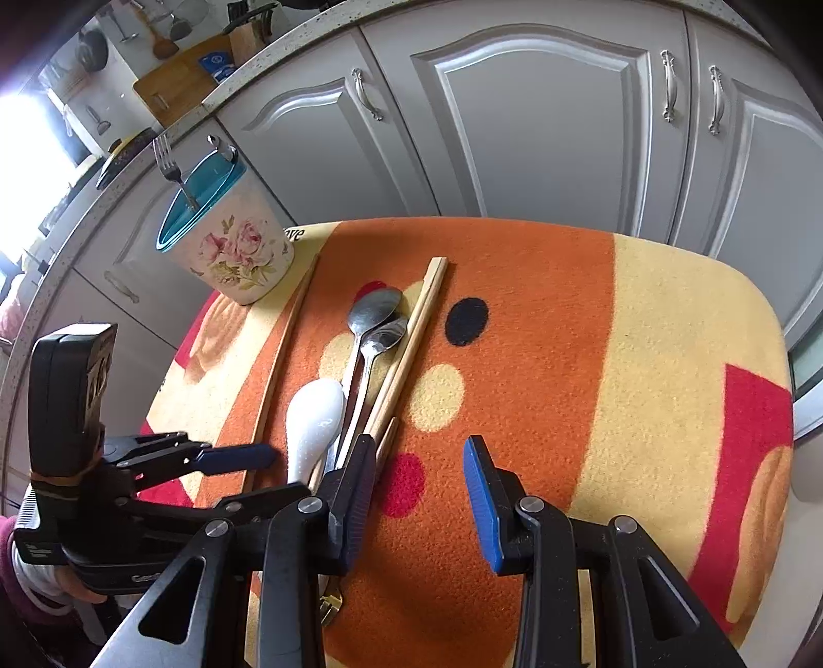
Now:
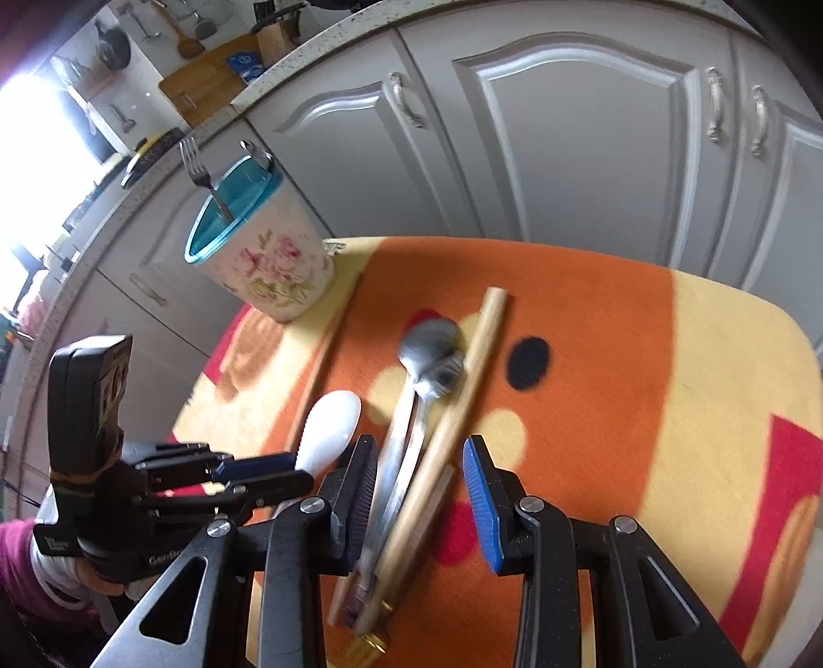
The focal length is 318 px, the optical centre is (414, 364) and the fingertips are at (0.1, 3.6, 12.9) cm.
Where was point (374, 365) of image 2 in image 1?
[326, 334]
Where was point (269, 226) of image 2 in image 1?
[232, 213]
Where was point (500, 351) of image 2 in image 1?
[440, 313]
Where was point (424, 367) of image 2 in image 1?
[369, 330]
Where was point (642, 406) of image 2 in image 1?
[582, 355]
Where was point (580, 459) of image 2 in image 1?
[519, 406]
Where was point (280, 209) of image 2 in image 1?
[243, 196]
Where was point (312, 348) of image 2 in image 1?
[272, 326]
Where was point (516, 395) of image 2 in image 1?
[455, 350]
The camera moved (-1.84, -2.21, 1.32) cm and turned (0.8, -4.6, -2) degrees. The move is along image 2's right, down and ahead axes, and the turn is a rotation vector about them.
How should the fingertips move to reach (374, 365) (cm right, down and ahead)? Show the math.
Same point in image 1: (326, 334)
Lens distortion: small
Without the rotation = (326, 334) rotated by (-0.8, 4.6, 2) degrees = (354, 336)
Parallax in y = 336 − 365 = -29 px
Pixels from centre = 336 − 364 = -28 px
Depth = (focal length × move down − pixels from centre × move ahead) / parallax = (318 × (-2.21) − (-28) × 1.32) / (-29) = (-702.78 − (-36.96)) / (-29) = -665.82 / (-29) = 23.0 cm
Right of the camera = (x − centre x) × depth / focal length = (374 − 414) × 23.0 / 318 = -2.9 cm
Down from the camera = (y − centre y) × depth / focal length = (365 − 364) × 23.0 / 318 = 0.1 cm
Offset = (right, down, depth) − fingertips = (-2.9, 0.1, 23.0) − (0.1, 3.6, 12.9) = (-3.0, -3.5, 10.1) cm
Would closing now pinch that exact spot? no
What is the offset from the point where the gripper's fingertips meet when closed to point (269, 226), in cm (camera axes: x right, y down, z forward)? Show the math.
Same point in image 1: (232, 213)
Lens distortion: too large to triangulate
Estimated depth ≈ 21.6 cm
Right of the camera ≈ -11.5 cm
Down from the camera ≈ -10.9 cm
Offset = (right, down, depth) − fingertips = (-11.5, -10.9, 21.6) − (0.1, 3.6, 12.9) = (-11.6, -14.5, 8.7) cm
Would closing now pinch that exact spot? no
